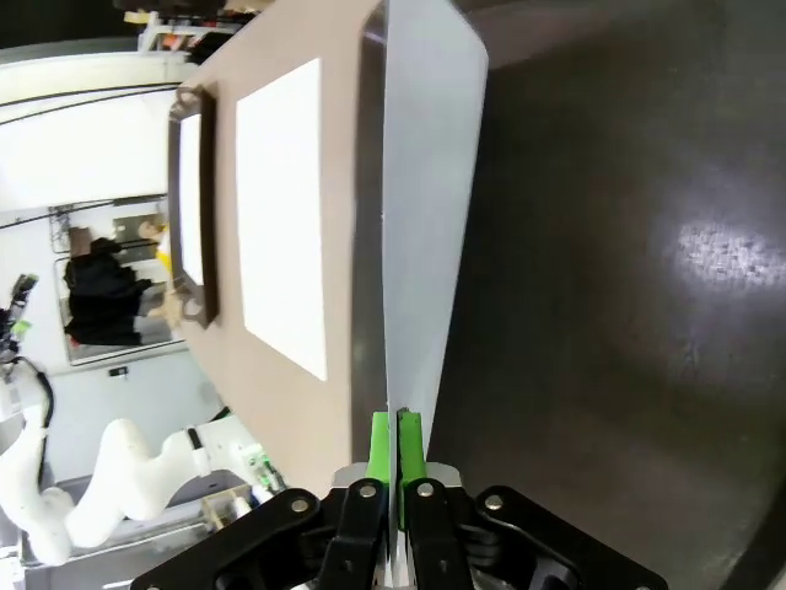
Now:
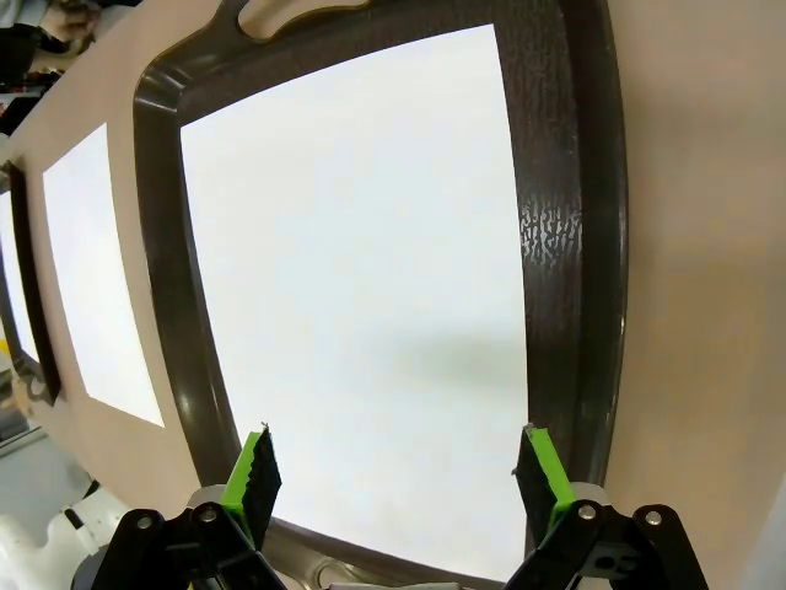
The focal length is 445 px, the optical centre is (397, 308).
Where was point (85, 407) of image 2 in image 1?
[239, 338]
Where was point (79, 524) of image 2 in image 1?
[198, 445]
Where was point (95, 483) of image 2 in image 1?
[225, 410]
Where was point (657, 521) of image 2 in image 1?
on the gripper
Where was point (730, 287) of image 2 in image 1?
out of view
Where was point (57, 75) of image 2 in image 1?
[253, 15]
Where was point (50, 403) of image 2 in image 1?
[204, 326]
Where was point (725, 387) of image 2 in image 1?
out of view
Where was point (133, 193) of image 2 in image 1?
[344, 134]
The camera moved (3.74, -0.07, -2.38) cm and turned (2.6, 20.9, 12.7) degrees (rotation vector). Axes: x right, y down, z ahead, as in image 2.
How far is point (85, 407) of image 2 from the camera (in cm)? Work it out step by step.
Match in image 1: (239, 338)
Lens distortion: too large to triangulate
Estimated depth: about 51.1 cm
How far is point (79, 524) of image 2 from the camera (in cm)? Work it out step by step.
Match in image 1: (198, 445)
Lens distortion: too large to triangulate
Estimated depth: about 67.8 cm
